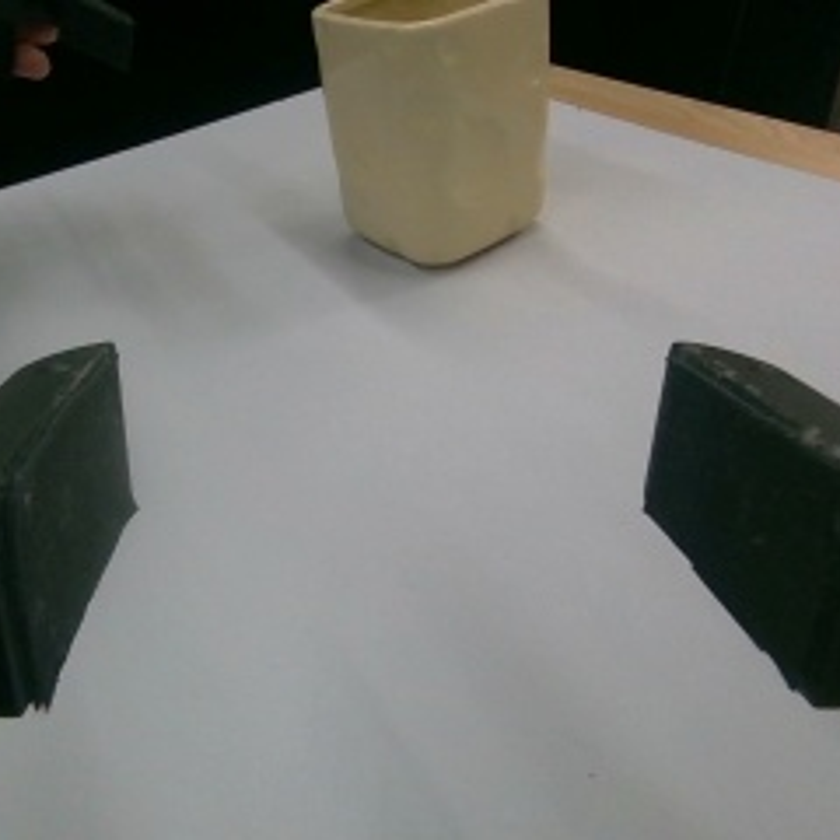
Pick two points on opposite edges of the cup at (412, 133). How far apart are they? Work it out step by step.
True span: about 9.8 cm
Edges: (330, 133), (544, 133)
Span in the image = 544 - 330 = 214 px
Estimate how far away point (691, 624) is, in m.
0.201
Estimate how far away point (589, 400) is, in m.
0.277
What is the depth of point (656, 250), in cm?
35.2
